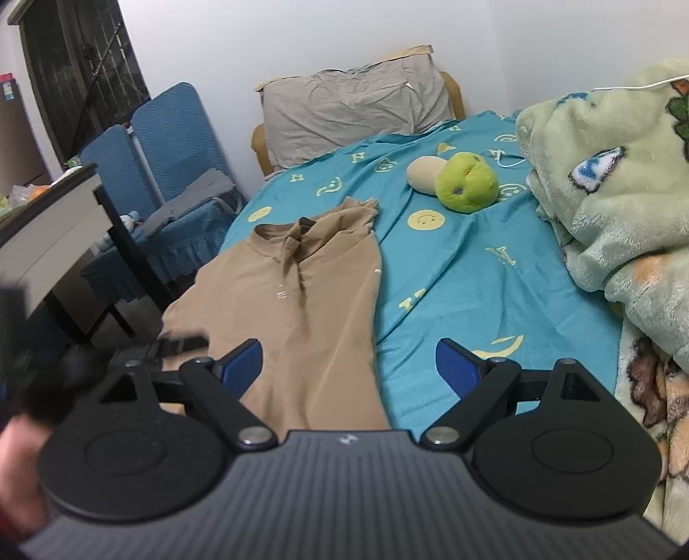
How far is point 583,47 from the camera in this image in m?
0.542

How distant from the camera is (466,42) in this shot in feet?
3.335

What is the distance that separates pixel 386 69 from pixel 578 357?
1.104 metres

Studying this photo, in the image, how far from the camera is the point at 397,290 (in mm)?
417

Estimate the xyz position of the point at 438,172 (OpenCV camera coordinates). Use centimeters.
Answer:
(16.7, -17.9, 57.6)

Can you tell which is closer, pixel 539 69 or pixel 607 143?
pixel 607 143

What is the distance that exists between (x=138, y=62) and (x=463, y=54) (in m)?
1.469

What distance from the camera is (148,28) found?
932 mm

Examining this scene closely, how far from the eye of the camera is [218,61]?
1069 millimetres

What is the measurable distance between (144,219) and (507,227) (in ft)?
5.115

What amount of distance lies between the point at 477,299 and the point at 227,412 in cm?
35.7

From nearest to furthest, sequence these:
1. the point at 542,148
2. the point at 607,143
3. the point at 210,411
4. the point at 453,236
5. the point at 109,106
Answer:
the point at 210,411 < the point at 607,143 < the point at 542,148 < the point at 453,236 < the point at 109,106

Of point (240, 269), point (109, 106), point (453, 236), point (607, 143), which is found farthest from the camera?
point (109, 106)

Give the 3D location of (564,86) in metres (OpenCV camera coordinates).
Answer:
(0.676, -0.572, 0.725)

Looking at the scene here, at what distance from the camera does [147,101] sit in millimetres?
1176

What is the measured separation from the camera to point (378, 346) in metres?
0.346

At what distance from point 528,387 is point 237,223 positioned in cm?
85.4

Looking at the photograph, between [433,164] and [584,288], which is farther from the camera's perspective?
[433,164]

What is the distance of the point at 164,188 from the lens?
1314mm

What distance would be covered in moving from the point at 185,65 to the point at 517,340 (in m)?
1.527

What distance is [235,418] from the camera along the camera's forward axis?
0.204 ft

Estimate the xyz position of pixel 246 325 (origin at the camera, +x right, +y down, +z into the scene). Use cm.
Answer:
(-14.9, 8.4, 43.8)

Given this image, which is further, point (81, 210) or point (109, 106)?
point (109, 106)
